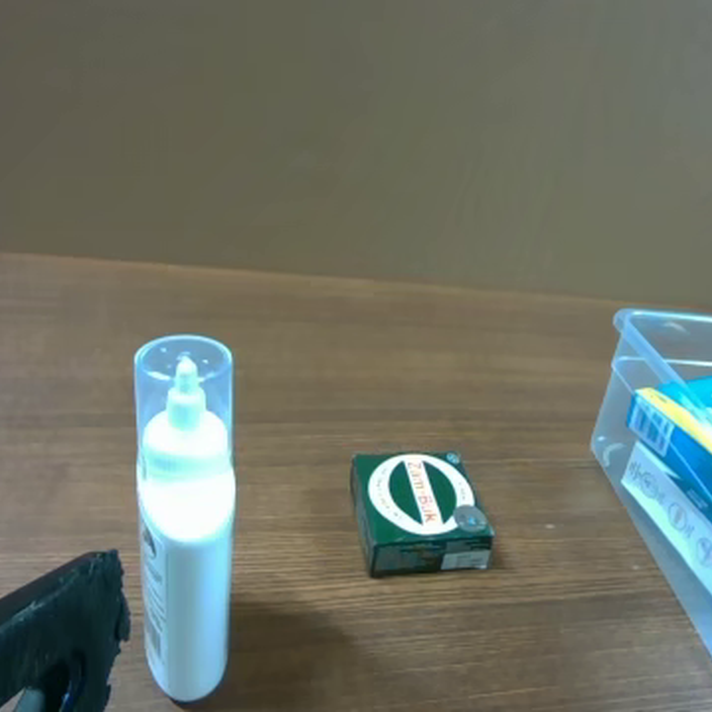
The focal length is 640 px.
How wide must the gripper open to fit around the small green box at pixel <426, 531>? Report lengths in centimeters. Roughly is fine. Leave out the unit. 6
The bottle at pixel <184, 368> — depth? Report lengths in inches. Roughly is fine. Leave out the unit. 8
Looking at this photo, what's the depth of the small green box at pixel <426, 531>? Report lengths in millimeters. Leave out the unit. 314
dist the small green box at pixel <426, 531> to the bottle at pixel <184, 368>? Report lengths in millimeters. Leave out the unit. 157
